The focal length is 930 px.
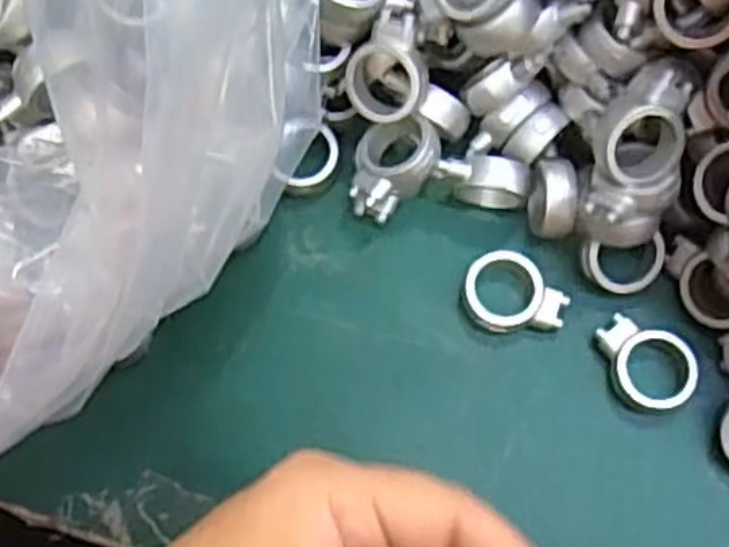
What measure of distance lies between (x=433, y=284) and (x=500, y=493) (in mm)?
72

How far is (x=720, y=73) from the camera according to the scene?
0.888 ft

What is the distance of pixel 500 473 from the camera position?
0.29m

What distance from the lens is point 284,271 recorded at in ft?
1.04

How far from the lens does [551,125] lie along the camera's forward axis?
1.001 ft

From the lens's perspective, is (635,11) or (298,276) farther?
(298,276)

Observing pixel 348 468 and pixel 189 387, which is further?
pixel 189 387

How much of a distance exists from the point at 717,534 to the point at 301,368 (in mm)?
143

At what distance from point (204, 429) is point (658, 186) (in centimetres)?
16.3

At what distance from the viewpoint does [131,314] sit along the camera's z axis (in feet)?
0.71

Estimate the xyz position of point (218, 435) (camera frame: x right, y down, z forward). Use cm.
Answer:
(-4.7, 5.3, 30.2)

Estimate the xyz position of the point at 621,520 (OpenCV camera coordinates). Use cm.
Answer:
(8.2, 7.8, 29.2)

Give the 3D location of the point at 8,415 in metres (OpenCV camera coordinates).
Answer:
(-0.087, 0.035, 0.228)

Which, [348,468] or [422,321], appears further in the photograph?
[422,321]

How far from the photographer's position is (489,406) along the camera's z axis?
0.30m

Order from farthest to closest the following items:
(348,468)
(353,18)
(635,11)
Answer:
(353,18), (635,11), (348,468)

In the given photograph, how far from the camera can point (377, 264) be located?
0.32 metres

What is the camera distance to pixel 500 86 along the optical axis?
304mm

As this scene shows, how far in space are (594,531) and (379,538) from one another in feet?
0.32

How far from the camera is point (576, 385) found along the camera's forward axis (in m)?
0.30

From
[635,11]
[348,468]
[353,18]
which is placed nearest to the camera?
[348,468]

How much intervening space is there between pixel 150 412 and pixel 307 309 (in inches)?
2.44

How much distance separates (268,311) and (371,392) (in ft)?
0.14
